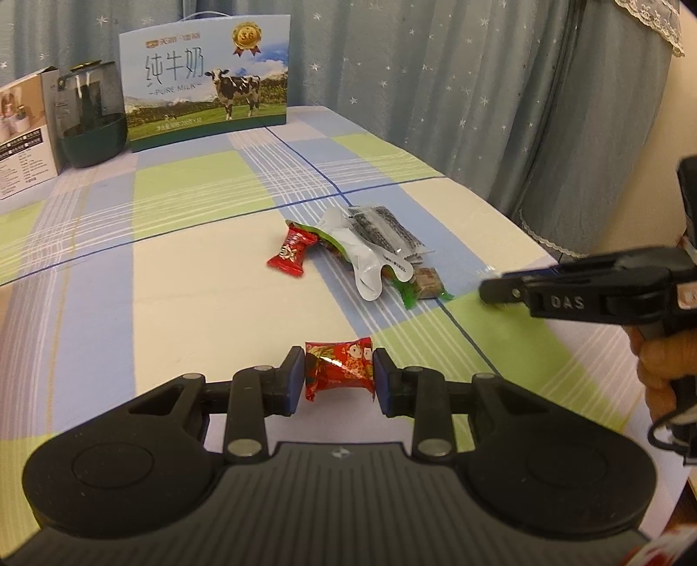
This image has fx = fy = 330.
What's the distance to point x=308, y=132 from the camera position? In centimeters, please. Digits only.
50.2
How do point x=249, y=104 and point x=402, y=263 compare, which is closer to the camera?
point x=402, y=263
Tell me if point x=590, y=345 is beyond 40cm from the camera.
no
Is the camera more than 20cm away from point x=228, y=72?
yes
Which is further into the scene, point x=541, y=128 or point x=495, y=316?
point x=541, y=128
